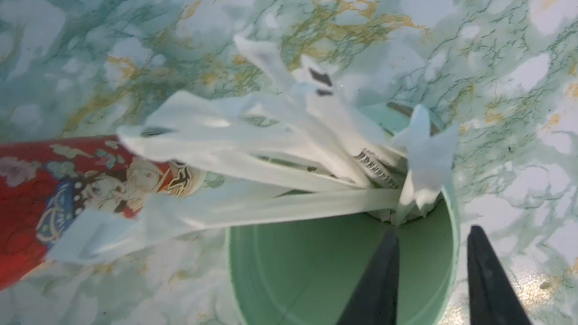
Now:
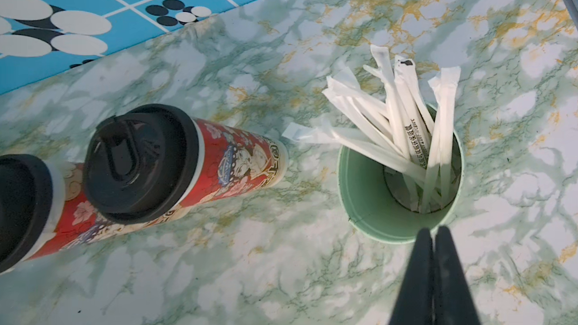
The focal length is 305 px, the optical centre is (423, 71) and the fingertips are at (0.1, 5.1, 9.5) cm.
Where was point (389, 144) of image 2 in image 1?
[331, 181]
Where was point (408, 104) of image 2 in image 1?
[348, 137]
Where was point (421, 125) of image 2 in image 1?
[380, 153]
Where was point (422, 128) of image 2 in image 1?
[382, 155]
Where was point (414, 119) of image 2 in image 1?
[368, 148]
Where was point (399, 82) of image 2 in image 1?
[319, 115]
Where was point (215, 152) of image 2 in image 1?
[22, 209]
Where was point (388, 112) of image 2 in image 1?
[314, 154]
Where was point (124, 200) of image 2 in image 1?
out of view
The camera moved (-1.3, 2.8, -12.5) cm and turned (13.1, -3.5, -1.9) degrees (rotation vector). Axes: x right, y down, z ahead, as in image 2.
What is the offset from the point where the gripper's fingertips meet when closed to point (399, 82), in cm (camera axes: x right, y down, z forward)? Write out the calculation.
In image 1: (319, 115)
Lens distortion: small
With the camera's turn undone = (319, 115) rotated by (-13.1, 3.5, 1.9) degrees = (331, 185)
Shift in y = 185 - 82 = 103 px
Pixels from centre = 185 - 71 = 114 px
Depth = (focal length * move down - pixels from centre * move ahead) / shift = (305 * 2.8 - 114 * (-12.5)) / 103 = (854 - (-1425)) / 103 = 2279 / 103 = 22.1 cm
Right of the camera = (x - centre x) * depth / focal length = (399 - 423) * 22.1 / 305 = -1.7 cm
Down from the camera = (y - centre y) * depth / focal length = (82 - 71) * 22.1 / 305 = 0.8 cm
From the fingertips = (right, down, depth) - fingertips = (-1.7, 0.8, 22.1) - (0.1, 5.1, 9.5) = (-1.8, -4.3, 12.6) cm
Would closing now pinch that exact spot? no
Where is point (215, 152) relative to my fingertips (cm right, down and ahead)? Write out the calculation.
In image 1: (22, 209)
Lens distortion: small
With the camera's turn undone = (22, 209) rotated by (-13.1, 3.5, 1.9) degrees = (16, 274)
Shift in x = 16 - 215 = -199 px
Pixels from centre = 16 - 423 = -407 px
Depth = (focal length * move right - pixels from centre * move ahead) / shift = (305 * (-1.3) - (-407) * (-12.5)) / (-199) = (-396.5 - 5087.5) / (-199) = -5484 / (-199) = 27.6 cm
Right of the camera ≈ -18.9 cm
Down from the camera ≈ 6.9 cm
From the fingertips = (right, down, depth) - fingertips = (-18.9, 6.9, 27.6) - (0.1, 5.1, 9.5) = (-19.0, 1.8, 18.1) cm
Would closing now pinch that exact spot? no
